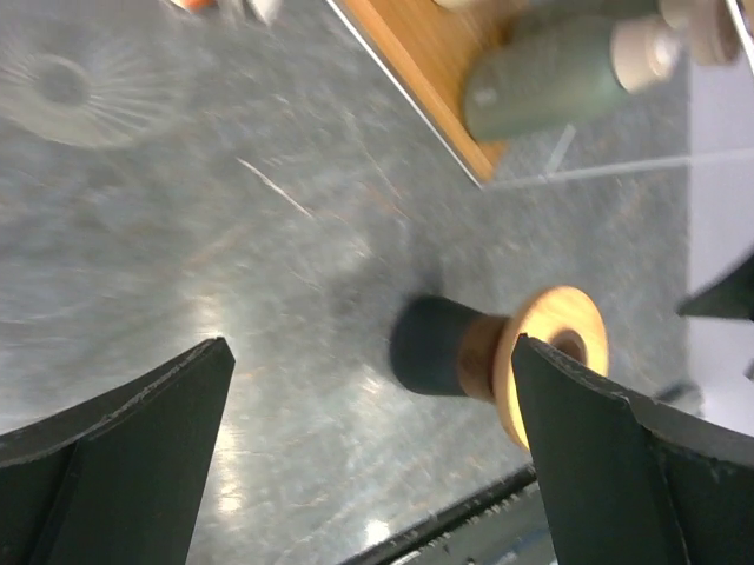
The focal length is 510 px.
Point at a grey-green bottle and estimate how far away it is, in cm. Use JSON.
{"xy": [561, 77], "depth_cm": 38.4}
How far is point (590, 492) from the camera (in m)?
0.097
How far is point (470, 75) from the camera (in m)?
0.458
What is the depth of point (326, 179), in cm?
39.9
